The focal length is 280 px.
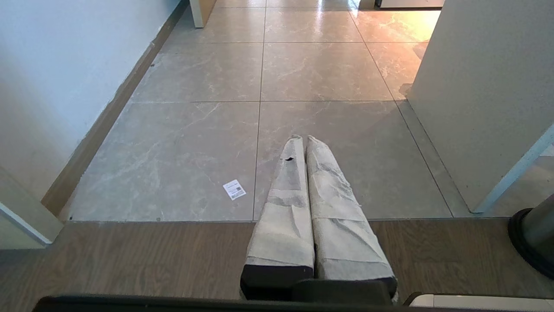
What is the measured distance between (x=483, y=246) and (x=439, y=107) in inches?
19.68

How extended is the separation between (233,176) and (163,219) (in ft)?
0.853

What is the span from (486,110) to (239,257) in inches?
32.27

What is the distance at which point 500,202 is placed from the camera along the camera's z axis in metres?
0.899

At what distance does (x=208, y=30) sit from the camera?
6.023 ft

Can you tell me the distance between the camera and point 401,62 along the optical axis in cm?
153.5

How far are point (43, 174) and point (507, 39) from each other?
1.348 metres

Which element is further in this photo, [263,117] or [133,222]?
[263,117]

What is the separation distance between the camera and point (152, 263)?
2.505ft

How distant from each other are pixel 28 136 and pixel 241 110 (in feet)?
2.367

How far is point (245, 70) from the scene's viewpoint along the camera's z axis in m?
1.473

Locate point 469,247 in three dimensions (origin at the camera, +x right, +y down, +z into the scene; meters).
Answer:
(0.558, 0.248, 0.797)

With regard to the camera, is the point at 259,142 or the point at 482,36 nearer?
the point at 482,36

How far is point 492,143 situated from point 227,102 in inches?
38.88

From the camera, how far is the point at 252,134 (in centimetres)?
112.7

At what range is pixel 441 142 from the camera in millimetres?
1020

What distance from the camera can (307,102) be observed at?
1.276m

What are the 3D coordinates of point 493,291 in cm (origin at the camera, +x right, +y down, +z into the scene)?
(55.1, 33.1, 70.2)

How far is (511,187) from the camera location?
3.090ft

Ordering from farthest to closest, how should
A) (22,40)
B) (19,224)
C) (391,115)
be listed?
(391,115), (22,40), (19,224)

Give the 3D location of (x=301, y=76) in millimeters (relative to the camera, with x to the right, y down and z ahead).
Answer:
(133, -432, 1437)

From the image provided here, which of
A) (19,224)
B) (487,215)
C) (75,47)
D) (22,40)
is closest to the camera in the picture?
(19,224)

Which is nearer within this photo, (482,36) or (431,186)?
(482,36)
